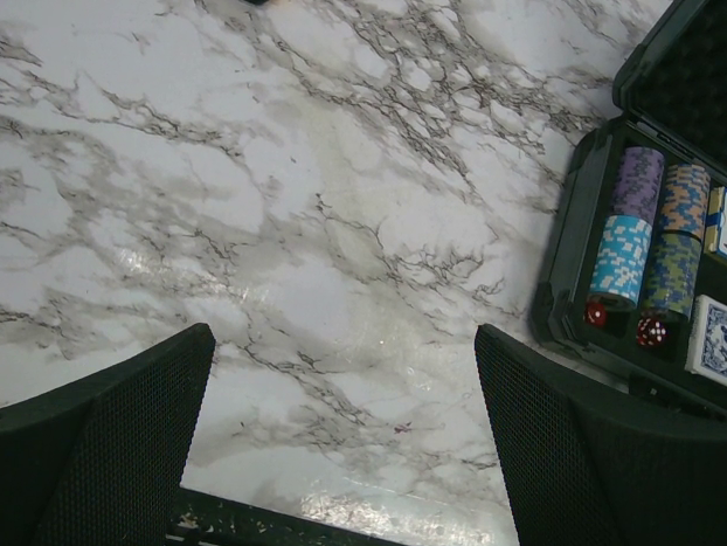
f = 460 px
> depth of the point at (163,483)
About 11.2 cm
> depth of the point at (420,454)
About 33.8 cm
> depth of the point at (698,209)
About 37.6 cm
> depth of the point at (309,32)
About 37.5 cm
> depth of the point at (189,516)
About 29.3 cm
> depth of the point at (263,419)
About 31.0 cm
